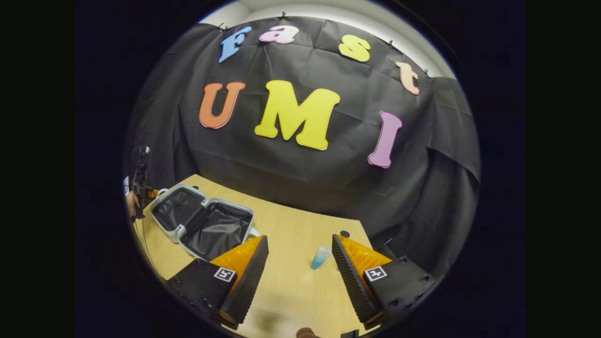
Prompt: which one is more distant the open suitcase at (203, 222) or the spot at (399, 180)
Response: spot at (399, 180)

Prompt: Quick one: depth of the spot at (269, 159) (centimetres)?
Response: 72.4

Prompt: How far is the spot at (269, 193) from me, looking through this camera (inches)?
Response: 31.2

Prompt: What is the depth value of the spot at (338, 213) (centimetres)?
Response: 79.7

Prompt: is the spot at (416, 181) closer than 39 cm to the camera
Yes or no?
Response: no

